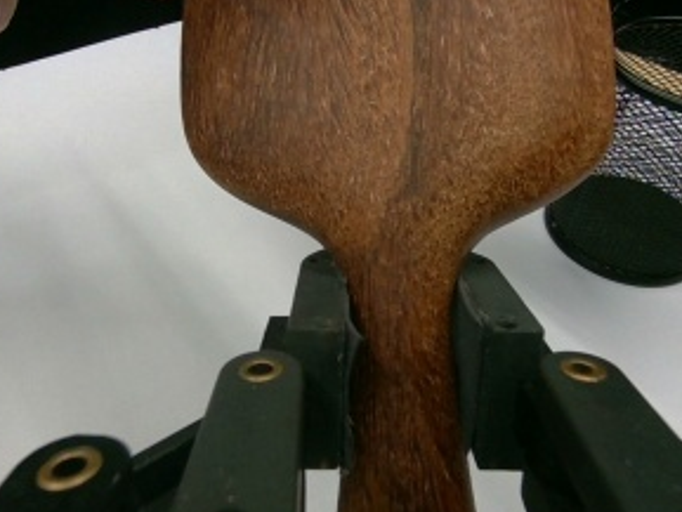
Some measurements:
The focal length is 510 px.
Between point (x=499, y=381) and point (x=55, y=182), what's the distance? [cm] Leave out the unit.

31.3

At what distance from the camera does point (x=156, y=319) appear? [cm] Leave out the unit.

23.9

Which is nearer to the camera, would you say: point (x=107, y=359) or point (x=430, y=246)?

point (x=430, y=246)

